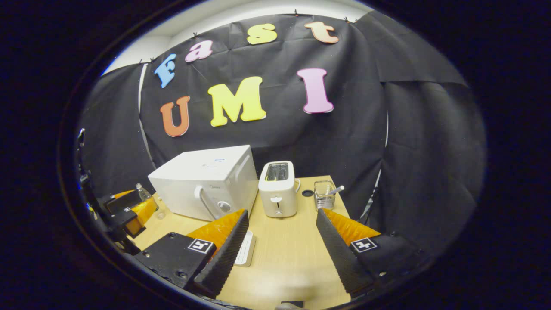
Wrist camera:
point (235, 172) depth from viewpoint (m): 0.43
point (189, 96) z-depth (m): 0.69
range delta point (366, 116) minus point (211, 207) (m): 0.25
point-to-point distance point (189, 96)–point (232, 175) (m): 0.75
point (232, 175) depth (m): 0.41
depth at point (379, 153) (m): 0.69
